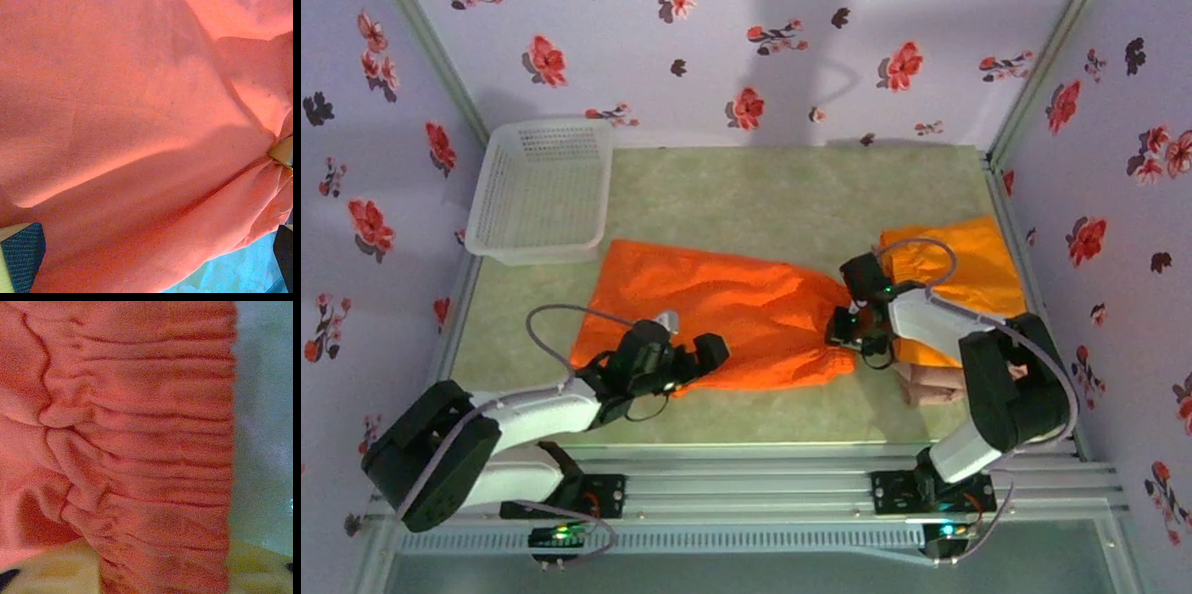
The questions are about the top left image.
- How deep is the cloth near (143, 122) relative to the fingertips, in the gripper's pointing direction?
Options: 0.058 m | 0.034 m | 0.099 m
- 0.058 m
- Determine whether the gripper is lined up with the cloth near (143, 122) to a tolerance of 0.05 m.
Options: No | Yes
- Yes
